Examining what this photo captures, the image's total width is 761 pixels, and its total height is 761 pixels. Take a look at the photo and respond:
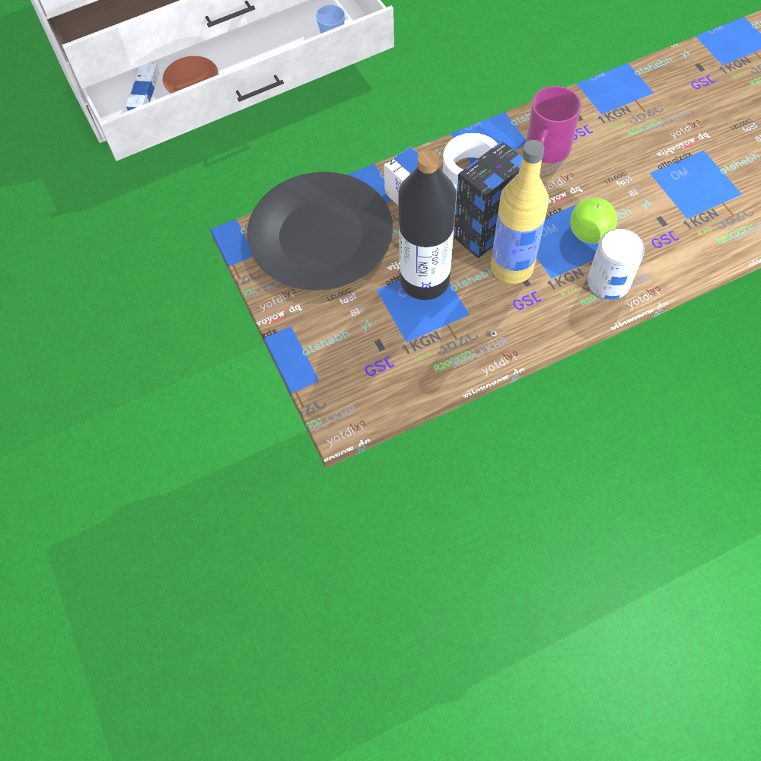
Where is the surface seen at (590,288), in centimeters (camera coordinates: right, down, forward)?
(36.4, -15.9, 150.1)

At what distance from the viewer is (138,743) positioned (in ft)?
5.982

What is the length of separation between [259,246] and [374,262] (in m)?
0.209

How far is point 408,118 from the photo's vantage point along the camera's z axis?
2.595 meters

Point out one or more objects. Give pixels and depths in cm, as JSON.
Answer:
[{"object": "can", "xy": [616, 263], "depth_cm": 139.6}, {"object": "mug", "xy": [552, 131], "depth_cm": 155.6}]

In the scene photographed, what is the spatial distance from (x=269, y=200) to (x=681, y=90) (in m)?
0.843

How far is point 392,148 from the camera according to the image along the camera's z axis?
2.543 metres

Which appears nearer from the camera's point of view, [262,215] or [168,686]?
[262,215]

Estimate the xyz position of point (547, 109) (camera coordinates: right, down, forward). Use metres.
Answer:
(0.313, -0.509, 1.621)

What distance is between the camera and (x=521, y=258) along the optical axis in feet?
4.733

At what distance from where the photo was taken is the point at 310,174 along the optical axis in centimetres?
160.9

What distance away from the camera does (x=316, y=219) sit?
5.191 ft

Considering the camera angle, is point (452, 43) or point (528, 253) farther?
point (452, 43)

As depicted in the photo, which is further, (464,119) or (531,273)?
(464,119)

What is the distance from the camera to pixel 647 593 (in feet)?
6.342

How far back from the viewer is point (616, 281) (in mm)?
1436

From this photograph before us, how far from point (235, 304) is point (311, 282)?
853 mm

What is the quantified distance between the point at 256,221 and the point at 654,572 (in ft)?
3.860
